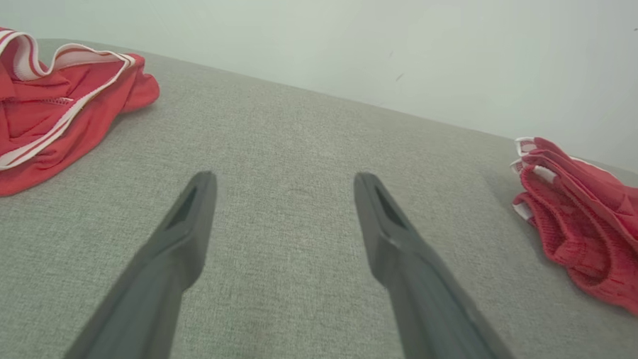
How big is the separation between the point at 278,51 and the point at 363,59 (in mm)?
155

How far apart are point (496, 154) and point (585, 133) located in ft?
1.565

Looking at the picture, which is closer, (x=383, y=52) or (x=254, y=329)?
(x=254, y=329)

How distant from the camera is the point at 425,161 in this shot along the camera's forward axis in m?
0.368

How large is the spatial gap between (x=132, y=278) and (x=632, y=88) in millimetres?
953

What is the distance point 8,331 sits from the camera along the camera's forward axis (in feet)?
0.458

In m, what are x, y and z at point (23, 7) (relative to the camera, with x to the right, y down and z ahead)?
(-0.513, -0.302, 0.510)

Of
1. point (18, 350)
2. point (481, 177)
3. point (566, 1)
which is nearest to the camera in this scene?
point (18, 350)

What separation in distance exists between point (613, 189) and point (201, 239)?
1.079 feet

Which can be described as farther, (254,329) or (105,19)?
(105,19)

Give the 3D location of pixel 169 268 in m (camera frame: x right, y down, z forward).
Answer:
(-0.033, 0.020, 0.072)

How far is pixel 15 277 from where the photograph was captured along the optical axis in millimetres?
156

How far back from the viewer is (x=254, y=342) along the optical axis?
6.91 inches

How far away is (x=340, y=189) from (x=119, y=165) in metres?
0.170

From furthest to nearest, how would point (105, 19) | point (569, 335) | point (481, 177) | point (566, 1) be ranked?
point (566, 1)
point (105, 19)
point (481, 177)
point (569, 335)

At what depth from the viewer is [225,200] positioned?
0.235 metres

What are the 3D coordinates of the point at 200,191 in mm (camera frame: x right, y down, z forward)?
(-34, 3, 94)

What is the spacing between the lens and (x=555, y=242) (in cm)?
28.9

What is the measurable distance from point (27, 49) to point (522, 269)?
404 mm

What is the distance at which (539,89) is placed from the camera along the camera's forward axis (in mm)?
709

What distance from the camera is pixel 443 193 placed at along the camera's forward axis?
1.068 ft

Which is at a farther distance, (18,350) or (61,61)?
(61,61)

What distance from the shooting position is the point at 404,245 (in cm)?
8.1
